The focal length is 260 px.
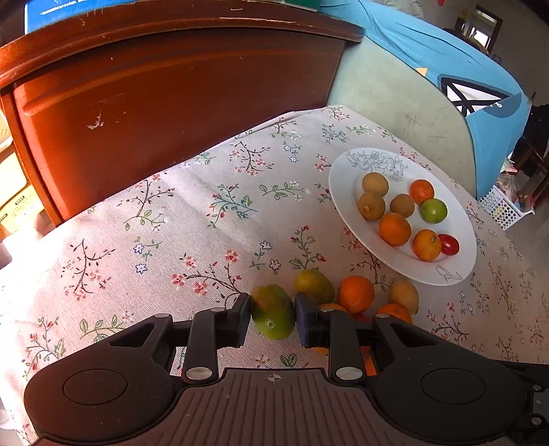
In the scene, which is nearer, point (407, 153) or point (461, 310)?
point (461, 310)

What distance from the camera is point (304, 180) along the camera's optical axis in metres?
0.27

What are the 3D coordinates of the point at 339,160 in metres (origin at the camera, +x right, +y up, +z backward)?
(0.075, 0.089, -0.281)

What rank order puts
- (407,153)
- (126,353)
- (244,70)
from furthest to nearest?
(407,153) > (244,70) > (126,353)

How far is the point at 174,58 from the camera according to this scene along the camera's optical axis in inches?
6.63

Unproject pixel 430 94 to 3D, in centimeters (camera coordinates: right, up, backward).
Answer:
(23.7, 21.8, -29.3)

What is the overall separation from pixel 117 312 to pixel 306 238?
16.5 cm

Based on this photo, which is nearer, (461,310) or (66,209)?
(66,209)

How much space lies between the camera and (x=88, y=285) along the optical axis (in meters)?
0.15

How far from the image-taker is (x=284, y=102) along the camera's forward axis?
32.9 cm

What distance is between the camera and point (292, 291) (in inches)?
7.43

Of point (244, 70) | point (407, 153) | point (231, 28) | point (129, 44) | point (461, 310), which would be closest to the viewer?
point (129, 44)

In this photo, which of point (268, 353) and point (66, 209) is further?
point (66, 209)

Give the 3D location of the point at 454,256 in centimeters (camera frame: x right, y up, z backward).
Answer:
(19.6, -2.1, -23.1)

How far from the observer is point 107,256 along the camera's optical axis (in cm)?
17.2

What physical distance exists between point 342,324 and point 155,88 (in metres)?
0.23

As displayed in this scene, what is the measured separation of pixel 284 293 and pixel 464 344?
7.65 inches

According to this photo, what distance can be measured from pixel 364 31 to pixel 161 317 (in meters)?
0.47

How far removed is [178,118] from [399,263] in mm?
252

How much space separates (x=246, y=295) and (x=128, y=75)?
19.1 centimetres

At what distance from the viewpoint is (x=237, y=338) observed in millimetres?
103

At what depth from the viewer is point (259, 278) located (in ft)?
0.63

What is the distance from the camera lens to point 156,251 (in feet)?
0.61
